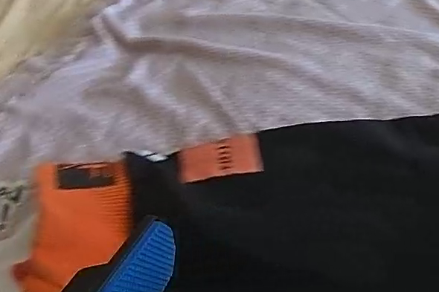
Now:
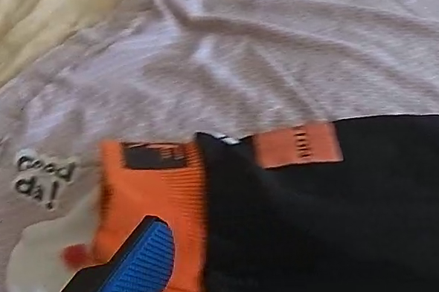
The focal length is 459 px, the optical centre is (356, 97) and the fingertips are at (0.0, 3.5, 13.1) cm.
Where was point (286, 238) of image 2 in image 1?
[204, 249]
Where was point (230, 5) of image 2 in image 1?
[165, 25]
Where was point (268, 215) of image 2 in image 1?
[189, 228]
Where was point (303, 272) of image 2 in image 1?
[221, 280]
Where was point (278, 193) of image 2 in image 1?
[198, 206]
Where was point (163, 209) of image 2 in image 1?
[91, 225]
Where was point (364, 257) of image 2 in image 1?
[279, 265]
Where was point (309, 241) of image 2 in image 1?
[226, 251]
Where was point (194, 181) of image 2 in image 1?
[120, 198]
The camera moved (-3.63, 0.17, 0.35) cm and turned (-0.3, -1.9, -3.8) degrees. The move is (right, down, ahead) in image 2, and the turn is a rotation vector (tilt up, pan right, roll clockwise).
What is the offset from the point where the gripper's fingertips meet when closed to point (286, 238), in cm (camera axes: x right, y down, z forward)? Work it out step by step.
In image 1: (204, 249)
Lens distortion: too large to triangulate
Depth ≈ 18.8 cm
Right of the camera ≈ -3.0 cm
Down from the camera ≈ 6.1 cm
Offset = (right, down, depth) - fingertips = (-3.0, 6.1, 18.8) - (0.0, 3.5, 13.1) = (-3.0, 2.6, 5.7) cm
Between the fingers? no
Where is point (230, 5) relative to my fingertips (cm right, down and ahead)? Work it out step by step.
In image 1: (165, 25)
Lens distortion: too large to triangulate
Depth ≈ 31.4 cm
Right of the camera ≈ -9.0 cm
Down from the camera ≈ -6.5 cm
Offset = (right, down, depth) - fingertips = (-9.0, -6.5, 31.4) - (0.0, 3.5, 13.1) = (-9.0, -10.0, 18.3) cm
Between the fingers? no
